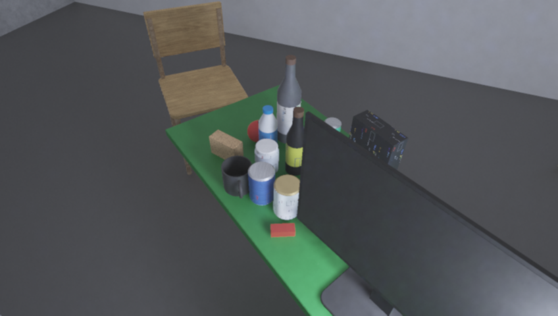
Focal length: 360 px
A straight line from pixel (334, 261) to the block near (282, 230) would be 154 mm long.
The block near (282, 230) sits 942 mm from the camera.
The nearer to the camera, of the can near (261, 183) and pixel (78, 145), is the can near (261, 183).
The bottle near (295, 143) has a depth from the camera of 1017 mm.
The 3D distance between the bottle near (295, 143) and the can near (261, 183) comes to 156 mm.
